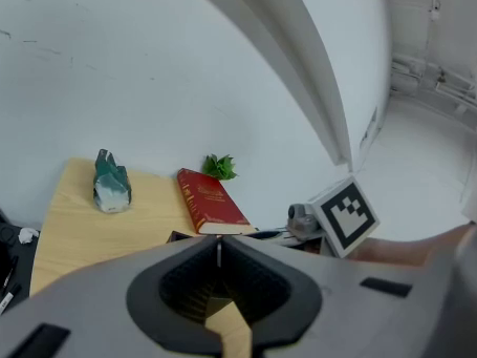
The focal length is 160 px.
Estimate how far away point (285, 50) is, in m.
0.600
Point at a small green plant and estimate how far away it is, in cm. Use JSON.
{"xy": [220, 169], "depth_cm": 67.0}
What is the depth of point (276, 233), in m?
0.203
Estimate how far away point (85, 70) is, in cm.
30.9
